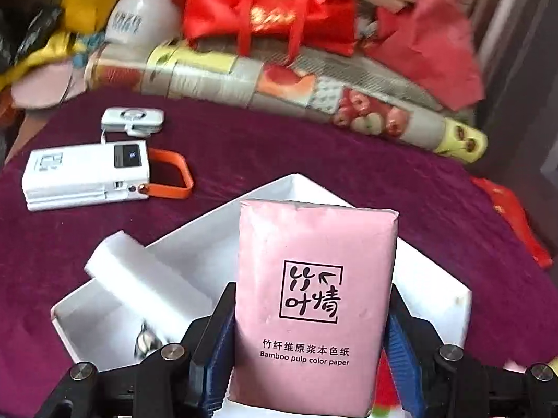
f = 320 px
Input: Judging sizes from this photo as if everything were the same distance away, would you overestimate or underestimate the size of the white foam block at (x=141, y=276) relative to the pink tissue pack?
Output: underestimate
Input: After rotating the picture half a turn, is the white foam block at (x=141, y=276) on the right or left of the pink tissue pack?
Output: right
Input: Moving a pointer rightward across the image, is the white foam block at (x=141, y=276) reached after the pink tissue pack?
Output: no
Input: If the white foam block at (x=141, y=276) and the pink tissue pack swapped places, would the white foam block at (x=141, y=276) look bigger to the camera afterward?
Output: yes
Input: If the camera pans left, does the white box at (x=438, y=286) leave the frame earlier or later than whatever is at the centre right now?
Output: earlier
